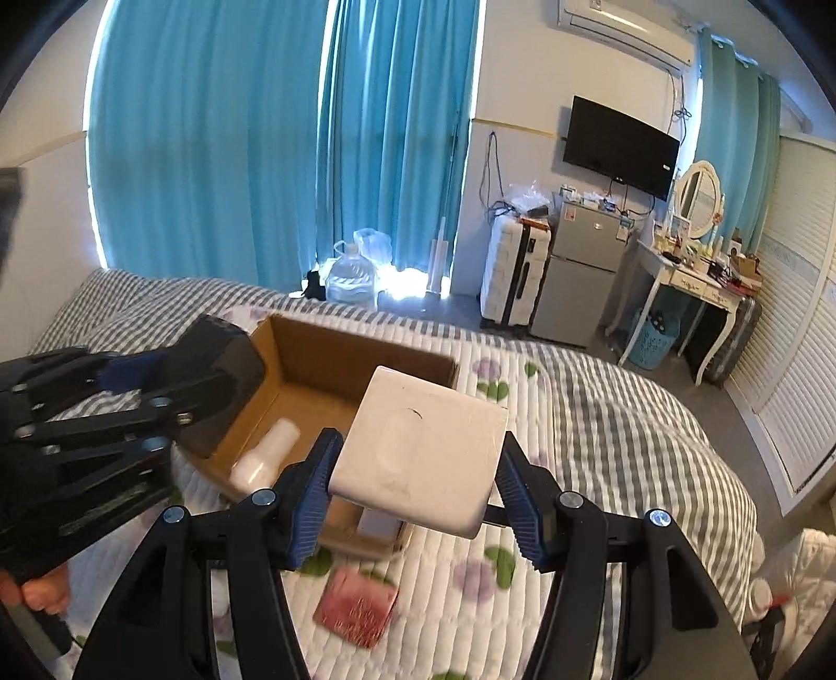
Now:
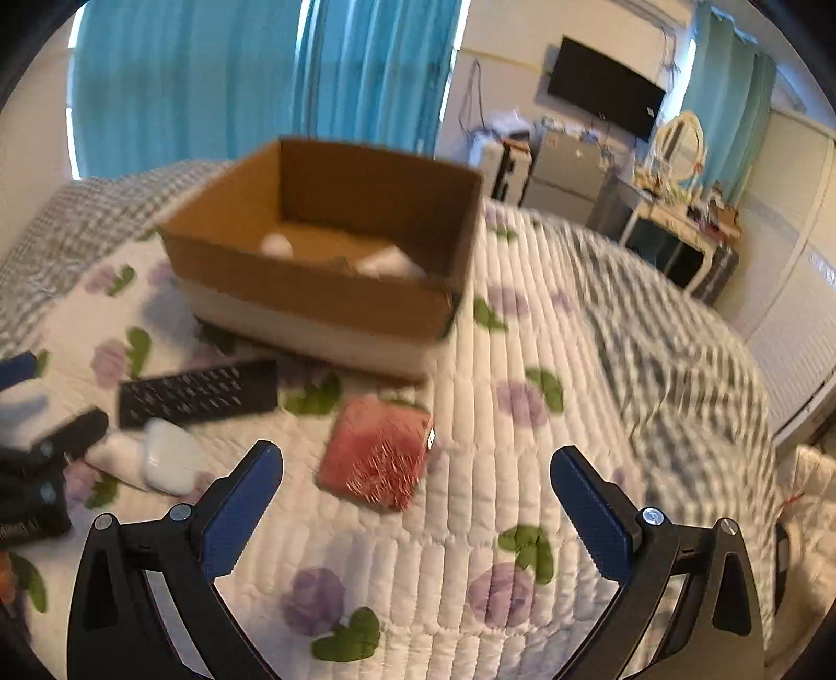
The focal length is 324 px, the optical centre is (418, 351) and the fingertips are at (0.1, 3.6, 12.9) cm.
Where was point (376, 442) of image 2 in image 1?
[354, 604]
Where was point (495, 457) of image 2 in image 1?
[439, 626]
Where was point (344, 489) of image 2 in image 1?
[332, 629]
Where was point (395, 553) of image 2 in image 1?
[363, 673]
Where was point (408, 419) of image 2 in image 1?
[379, 591]
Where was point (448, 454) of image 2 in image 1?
[405, 618]
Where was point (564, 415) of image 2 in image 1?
[510, 589]
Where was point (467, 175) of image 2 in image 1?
[444, 360]
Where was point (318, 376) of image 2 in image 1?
[315, 549]
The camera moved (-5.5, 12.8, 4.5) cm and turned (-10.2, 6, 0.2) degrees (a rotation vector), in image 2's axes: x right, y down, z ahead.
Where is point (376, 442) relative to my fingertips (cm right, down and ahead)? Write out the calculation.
Match in image 1: (354, 604)
Lens distortion: too large to triangulate
Estimated depth ≈ 21.2 cm
Right of the camera ≈ -2.8 cm
Down from the camera ≈ 6.2 cm
From the fingertips = (right, down, depth) - fingertips = (-2.8, 6.2, 21.2) - (0.1, 3.6, 12.9) = (-2.9, 2.6, 8.3) cm
Would the fingertips close on that exact spot? no
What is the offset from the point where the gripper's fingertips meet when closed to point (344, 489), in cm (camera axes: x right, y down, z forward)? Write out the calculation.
Match in image 1: (332, 629)
Lens distortion: too large to triangulate
Estimated depth ≈ 19.5 cm
Right of the camera ≈ -4.8 cm
Down from the camera ≈ 9.1 cm
From the fingertips = (right, down, depth) - fingertips = (-4.8, 9.1, 19.5) - (0.1, 3.6, 12.9) = (-4.9, 5.5, 6.6) cm
Would the fingertips close on that exact spot? no
